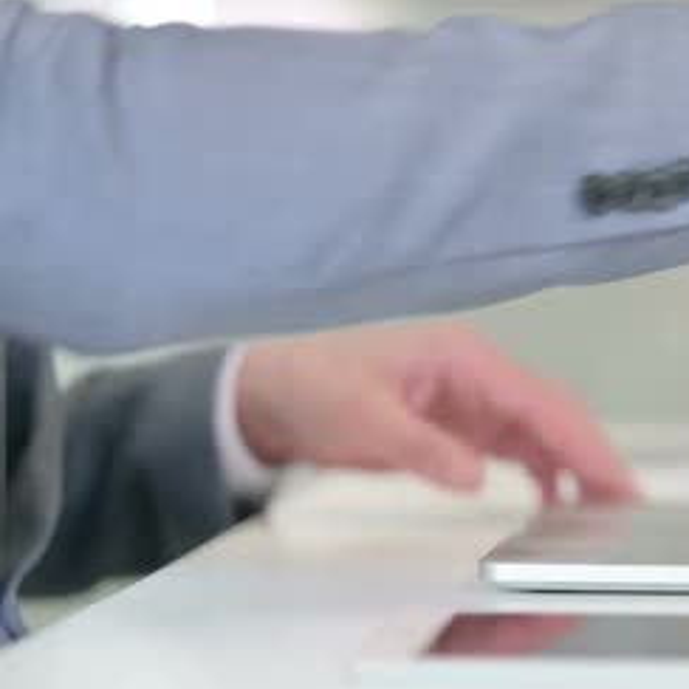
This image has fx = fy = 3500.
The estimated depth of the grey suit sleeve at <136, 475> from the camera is 5 feet.
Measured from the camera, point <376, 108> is 4 feet away.
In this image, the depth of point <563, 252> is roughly 4 feet.
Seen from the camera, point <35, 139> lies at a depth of 4 feet.
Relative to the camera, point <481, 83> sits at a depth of 4 feet.
